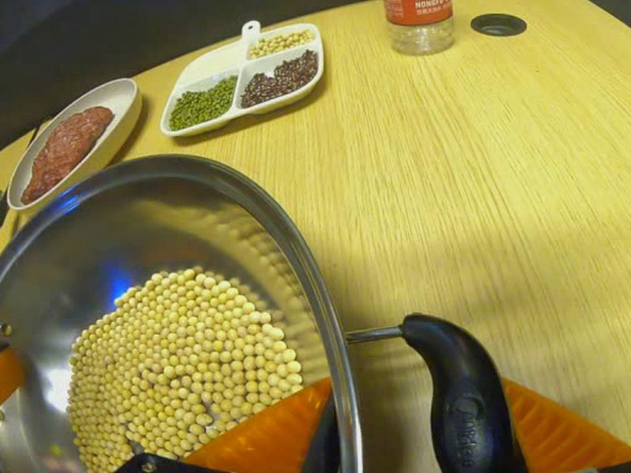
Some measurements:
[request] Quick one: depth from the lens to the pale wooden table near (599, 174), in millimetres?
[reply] Approximately 183 mm.
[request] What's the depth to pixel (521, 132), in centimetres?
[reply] Somewhere near 22.0 cm.
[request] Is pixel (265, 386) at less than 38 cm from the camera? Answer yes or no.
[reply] yes
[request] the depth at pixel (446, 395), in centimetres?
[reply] Around 10.5 cm.
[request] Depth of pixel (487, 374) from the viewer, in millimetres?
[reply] Approximately 106 mm.
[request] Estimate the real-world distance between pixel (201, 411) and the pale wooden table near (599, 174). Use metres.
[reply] Best guess: 0.267 m.
